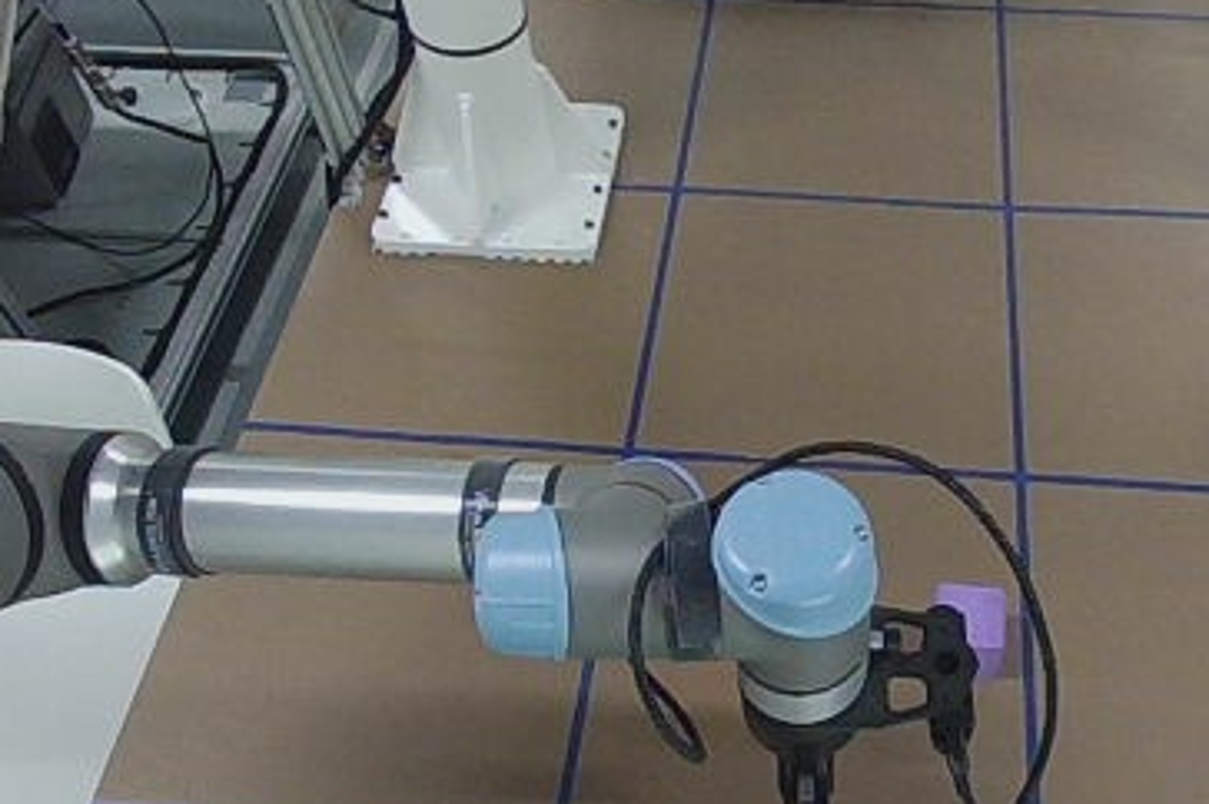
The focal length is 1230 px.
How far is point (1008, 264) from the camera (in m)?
1.406
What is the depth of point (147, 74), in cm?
276.5
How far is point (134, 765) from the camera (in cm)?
105.7
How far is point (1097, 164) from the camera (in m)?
1.507
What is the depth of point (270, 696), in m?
1.092
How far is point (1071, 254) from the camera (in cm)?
141.4
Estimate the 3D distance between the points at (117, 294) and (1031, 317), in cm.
185.4
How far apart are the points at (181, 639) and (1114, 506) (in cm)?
89.2
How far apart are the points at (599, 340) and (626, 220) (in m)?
0.185
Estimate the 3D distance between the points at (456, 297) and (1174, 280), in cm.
80.9
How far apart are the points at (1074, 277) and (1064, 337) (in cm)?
9.8
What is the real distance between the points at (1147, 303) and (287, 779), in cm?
100.0
